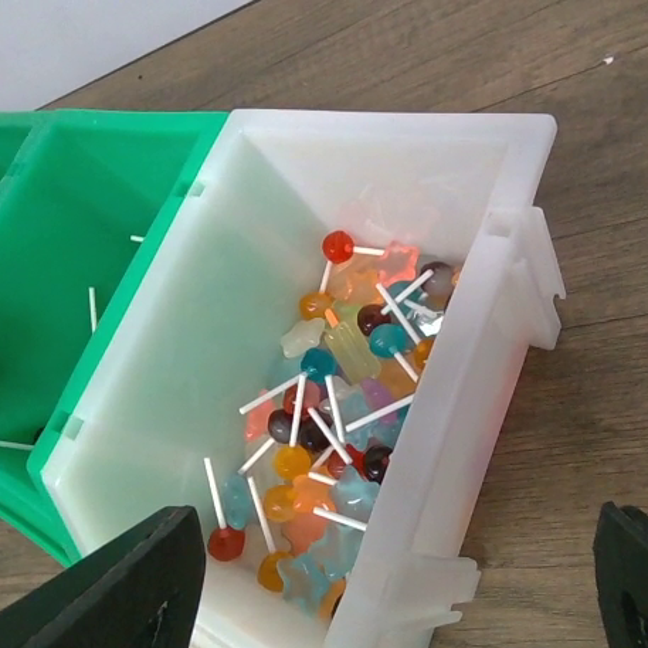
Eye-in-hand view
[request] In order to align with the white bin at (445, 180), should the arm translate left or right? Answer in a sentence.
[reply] Compared with the jaws, the white bin at (445, 180) is off to the right.
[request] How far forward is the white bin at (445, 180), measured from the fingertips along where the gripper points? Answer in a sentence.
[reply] Along the tool axis, the white bin at (445, 180) sits beyond the tool tip by 10.9 centimetres.
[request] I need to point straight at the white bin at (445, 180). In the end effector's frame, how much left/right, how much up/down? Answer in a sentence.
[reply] To center the white bin at (445, 180) on the tool axis, the gripper moves 1.5 centimetres right and 4.3 centimetres up.
